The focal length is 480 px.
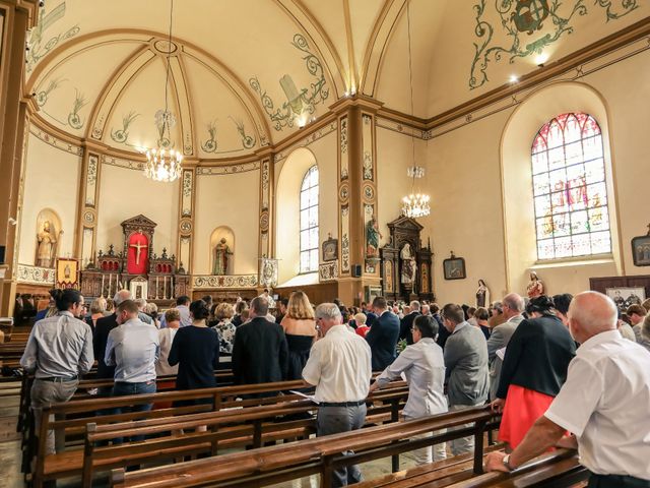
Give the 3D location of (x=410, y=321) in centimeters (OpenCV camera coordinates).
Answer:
(131, 119, 736)

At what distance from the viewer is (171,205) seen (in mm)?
19531

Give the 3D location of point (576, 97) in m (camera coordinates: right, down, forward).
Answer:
(6.67, -3.90, 12.75)

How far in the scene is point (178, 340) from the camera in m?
4.39

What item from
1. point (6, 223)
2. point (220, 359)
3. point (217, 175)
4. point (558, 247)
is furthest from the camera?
point (217, 175)

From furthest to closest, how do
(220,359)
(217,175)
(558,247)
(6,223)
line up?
(217,175) > (558,247) > (6,223) > (220,359)

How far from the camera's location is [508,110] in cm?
1391

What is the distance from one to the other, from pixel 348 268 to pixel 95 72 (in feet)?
38.2

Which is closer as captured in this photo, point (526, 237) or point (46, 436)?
point (46, 436)

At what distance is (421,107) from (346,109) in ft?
9.84

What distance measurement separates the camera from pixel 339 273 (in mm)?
14641

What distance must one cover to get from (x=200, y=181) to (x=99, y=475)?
16.6 meters

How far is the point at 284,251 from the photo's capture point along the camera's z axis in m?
18.3

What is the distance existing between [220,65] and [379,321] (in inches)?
613

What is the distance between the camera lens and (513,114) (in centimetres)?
1374

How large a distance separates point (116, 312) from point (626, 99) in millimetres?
12078

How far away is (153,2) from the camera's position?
1548cm

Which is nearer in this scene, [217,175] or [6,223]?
[6,223]

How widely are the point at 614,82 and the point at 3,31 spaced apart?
507 inches

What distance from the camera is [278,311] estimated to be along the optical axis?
369 inches

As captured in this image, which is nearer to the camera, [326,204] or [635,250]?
[635,250]

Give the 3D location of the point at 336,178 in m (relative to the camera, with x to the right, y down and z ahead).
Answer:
(0.38, -2.11, 15.49)

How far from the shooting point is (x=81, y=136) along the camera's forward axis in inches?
695
